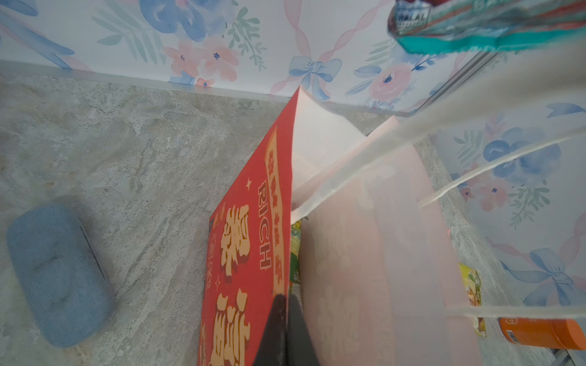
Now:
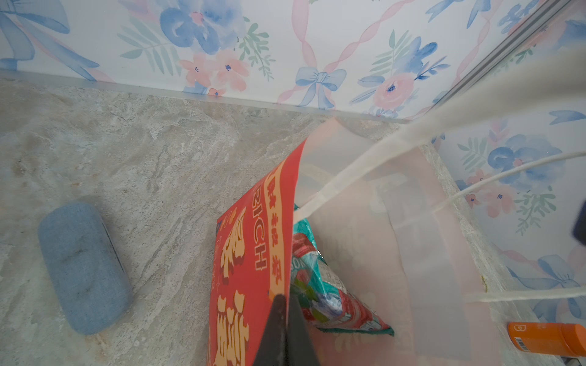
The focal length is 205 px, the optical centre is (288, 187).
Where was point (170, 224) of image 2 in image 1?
[155, 225]
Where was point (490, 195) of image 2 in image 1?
[484, 189]
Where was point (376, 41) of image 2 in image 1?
[373, 29]
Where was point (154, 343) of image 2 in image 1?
[139, 351]
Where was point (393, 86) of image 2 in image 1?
[390, 77]
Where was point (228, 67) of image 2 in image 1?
[216, 55]
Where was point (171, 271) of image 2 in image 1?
[157, 275]
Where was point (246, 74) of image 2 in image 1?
[236, 64]
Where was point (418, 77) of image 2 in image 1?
[416, 67]
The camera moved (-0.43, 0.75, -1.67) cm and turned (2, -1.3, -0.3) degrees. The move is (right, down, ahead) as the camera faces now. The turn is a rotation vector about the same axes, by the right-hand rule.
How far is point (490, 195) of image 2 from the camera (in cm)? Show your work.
Match in image 1: (484, 189)
Lens distortion: small
Corrected for the turn = (484, 189) rotated by (-2, 1.3, 0.3) degrees = (493, 197)
Disparity in x = 493 - 490 = 3 px, too small to triangulate
Depth by eye ≈ 64.8 cm
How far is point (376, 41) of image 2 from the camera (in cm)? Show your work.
Match in image 1: (373, 29)
Lens distortion: small, but non-square pixels can throw off triangulation
Depth by eye ≈ 50.1 cm
